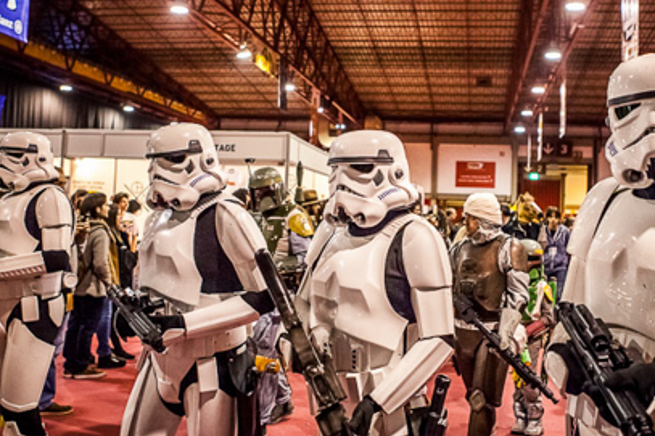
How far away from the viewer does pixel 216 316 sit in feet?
8.95

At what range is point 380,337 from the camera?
2407 millimetres

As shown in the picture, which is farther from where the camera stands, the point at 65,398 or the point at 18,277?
the point at 65,398

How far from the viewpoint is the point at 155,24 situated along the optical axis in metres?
18.3

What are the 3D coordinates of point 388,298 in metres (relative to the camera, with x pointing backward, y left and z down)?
(-2.45, -0.22, 0.29)

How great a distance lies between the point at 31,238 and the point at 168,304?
1.30 meters

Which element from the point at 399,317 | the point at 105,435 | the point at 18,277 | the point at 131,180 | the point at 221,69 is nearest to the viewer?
the point at 399,317

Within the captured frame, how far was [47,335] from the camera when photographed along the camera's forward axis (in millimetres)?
3703

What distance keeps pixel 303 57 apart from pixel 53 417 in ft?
40.6

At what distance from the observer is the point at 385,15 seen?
15.7 metres

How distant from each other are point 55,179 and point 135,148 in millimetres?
7124

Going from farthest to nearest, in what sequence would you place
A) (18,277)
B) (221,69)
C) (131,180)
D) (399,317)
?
(221,69) > (131,180) > (18,277) > (399,317)

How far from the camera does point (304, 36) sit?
16.3 m

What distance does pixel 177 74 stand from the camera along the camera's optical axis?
22.8 meters

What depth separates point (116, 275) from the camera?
737 centimetres

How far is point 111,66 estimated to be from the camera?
21.5 meters

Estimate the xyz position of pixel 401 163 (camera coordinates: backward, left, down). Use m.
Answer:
(-2.65, -0.30, -0.22)

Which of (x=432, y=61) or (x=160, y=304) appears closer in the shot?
(x=160, y=304)

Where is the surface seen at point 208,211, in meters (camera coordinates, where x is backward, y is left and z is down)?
(-2.95, 0.51, -0.03)

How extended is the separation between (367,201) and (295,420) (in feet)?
12.4

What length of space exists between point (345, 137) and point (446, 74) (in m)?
18.6

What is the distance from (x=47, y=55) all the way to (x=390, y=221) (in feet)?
62.5

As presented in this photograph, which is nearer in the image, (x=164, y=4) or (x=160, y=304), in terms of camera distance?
(x=160, y=304)
